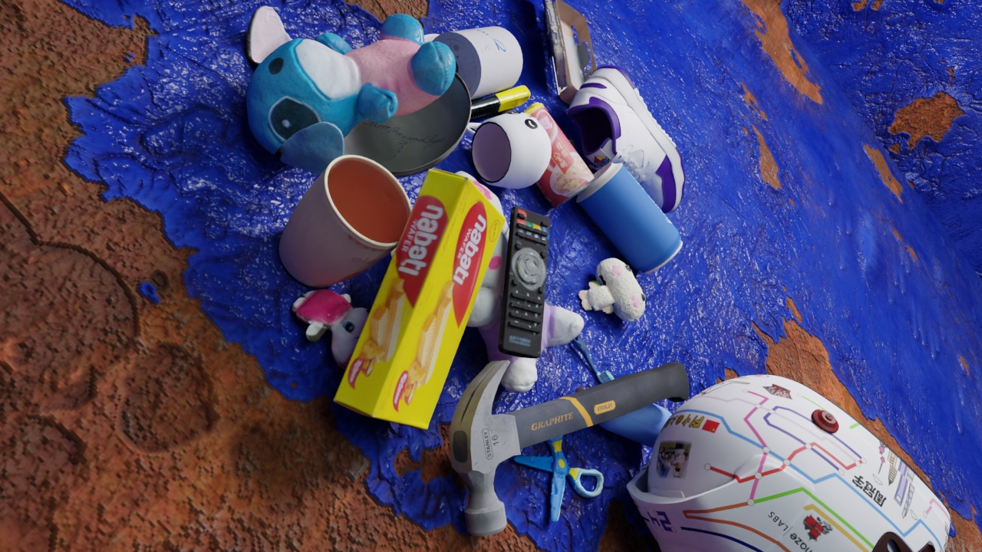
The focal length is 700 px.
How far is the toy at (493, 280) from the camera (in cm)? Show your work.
Opposite edges: (457, 172), (572, 338)
True size ≈ 20.2 cm
Size in the image = sqrt((572 - 457)^2 + (338 - 172)^2) = 202 px
Distance from the camera = focal length * true size / size in the image = 700 * 20.2 / 202 = 70.0 cm
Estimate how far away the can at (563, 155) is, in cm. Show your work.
Opposite edges: (525, 110), (582, 190)
True size ≈ 12.6 cm
Size in the image = sqrt((582 - 525)^2 + (190 - 110)^2) = 98 px
Distance from the camera = focal length * true size / size in the image = 700 * 12.6 / 98 = 90.0 cm
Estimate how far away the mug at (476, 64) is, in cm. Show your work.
Opposite edges: (426, 40), (517, 40)
True size ≈ 11.4 cm
Size in the image = 517 - 426 = 91 px
Distance from the camera = focal length * true size / size in the image = 700 * 11.4 / 91 = 87.7 cm
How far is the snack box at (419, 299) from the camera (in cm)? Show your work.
Opposite edges: (470, 181), (378, 419)
True size ≈ 21.0 cm
Size in the image = sqrt((470 - 378)^2 + (419 - 181)^2) = 255 px
Distance from the camera = focal length * true size / size in the image = 700 * 21.0 / 255 = 57.6 cm
